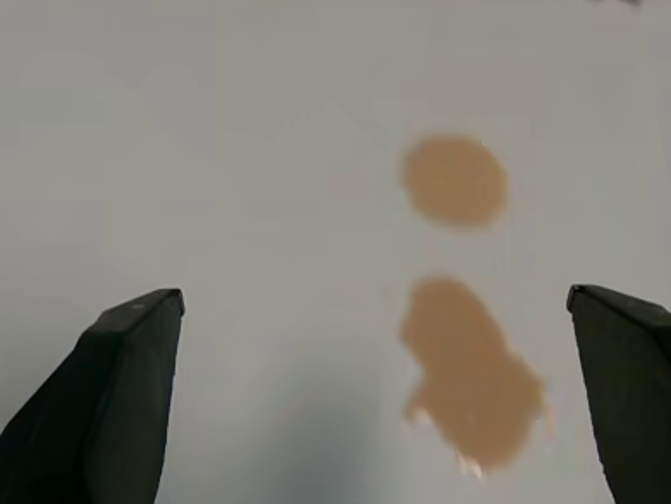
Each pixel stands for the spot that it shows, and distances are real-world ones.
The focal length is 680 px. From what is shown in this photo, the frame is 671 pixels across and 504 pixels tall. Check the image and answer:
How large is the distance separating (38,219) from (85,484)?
15.6 centimetres

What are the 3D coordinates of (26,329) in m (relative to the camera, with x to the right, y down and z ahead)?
(-0.090, 0.023, 0.194)

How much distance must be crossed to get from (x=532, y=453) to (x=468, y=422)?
0.074 ft

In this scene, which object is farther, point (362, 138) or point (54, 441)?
point (362, 138)

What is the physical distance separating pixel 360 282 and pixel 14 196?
4.51 inches

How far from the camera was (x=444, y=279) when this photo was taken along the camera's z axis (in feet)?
0.78

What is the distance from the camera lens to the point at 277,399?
0.20m

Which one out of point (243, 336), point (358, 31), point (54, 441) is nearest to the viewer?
point (54, 441)

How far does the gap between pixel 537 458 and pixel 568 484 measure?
1.2cm

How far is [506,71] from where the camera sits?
0.30 metres

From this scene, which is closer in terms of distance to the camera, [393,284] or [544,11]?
[393,284]

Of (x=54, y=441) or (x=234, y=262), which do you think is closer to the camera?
(x=54, y=441)

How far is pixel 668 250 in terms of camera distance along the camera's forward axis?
0.882ft

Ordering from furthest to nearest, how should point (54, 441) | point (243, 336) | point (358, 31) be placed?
point (358, 31) > point (243, 336) > point (54, 441)

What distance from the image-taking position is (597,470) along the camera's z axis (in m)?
0.21

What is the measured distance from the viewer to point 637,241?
267mm

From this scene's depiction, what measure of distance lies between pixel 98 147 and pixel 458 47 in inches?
6.20

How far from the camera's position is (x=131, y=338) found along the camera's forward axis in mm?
98

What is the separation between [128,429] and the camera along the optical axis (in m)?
0.09

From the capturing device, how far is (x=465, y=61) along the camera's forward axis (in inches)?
11.57

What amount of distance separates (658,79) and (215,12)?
0.20 metres

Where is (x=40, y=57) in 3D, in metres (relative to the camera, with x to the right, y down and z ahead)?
(-0.105, -0.069, 0.244)

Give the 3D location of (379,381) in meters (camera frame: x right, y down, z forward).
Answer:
(0.014, 0.041, 0.213)
